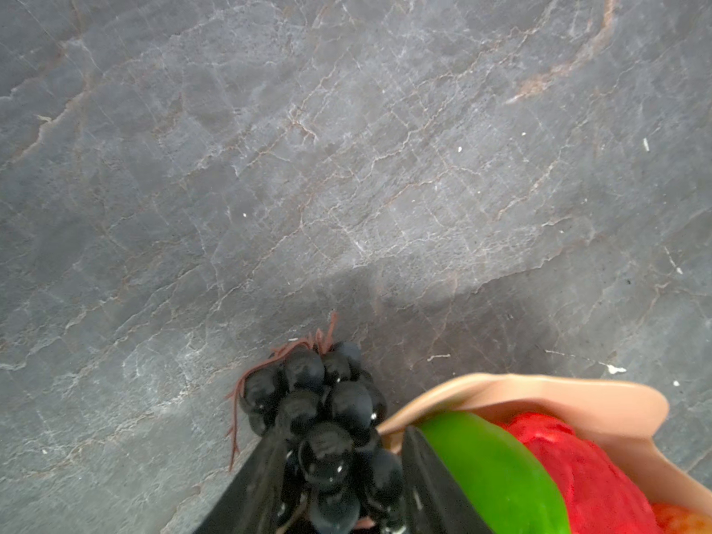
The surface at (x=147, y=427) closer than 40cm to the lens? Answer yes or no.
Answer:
yes
